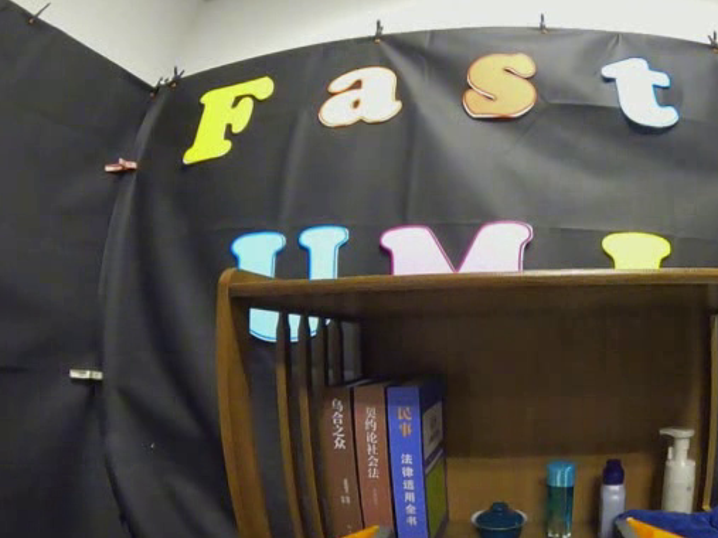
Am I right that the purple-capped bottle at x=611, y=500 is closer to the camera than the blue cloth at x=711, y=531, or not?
Nope.
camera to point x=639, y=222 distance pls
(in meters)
Estimated at 0.895m.
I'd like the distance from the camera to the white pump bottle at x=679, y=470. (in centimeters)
41.4cm, roughly.
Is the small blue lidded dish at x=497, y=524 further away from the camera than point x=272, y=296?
Yep.
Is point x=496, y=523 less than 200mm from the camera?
Nope.
